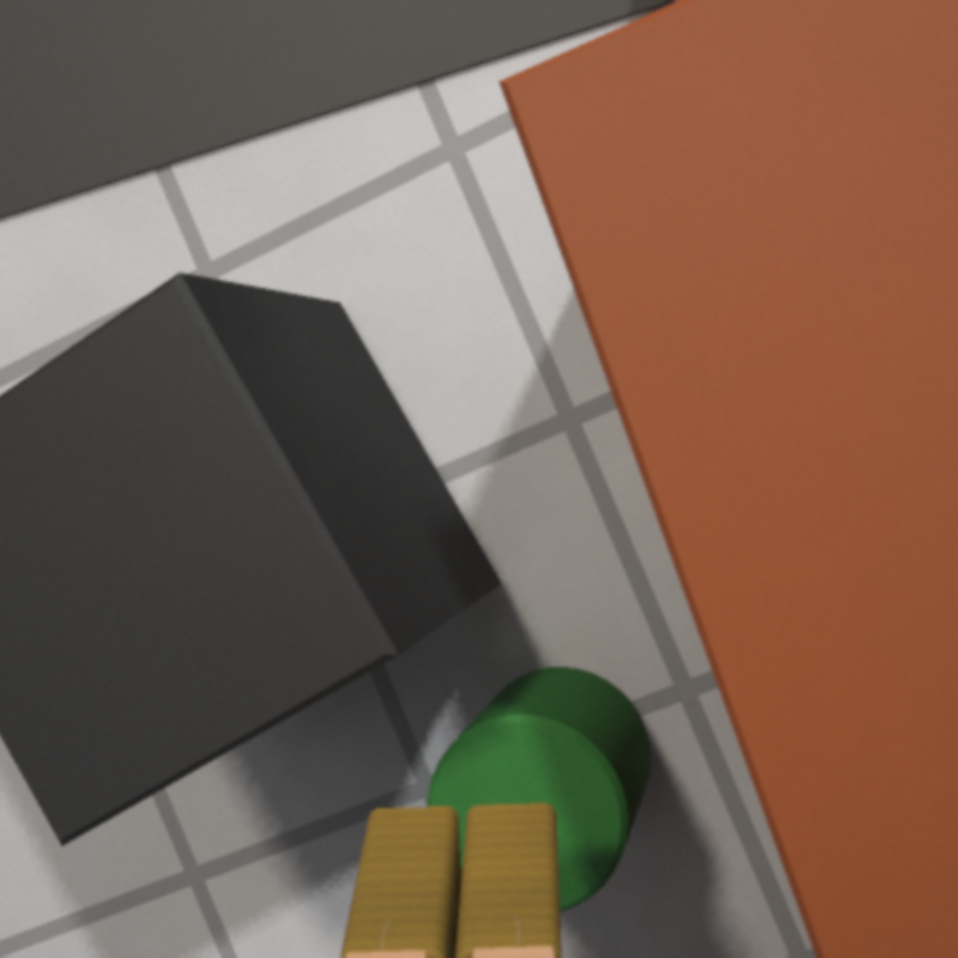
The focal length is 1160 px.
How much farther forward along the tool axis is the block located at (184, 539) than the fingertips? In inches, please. Approx. 0.4 inches.
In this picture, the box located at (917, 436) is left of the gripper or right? Right, I think.
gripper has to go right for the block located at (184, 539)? no
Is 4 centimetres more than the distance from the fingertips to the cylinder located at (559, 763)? yes
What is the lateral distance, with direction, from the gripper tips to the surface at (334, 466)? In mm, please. 16 millimetres left, more or less.
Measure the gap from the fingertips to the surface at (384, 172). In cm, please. Around 10.4 centimetres, I'd say.
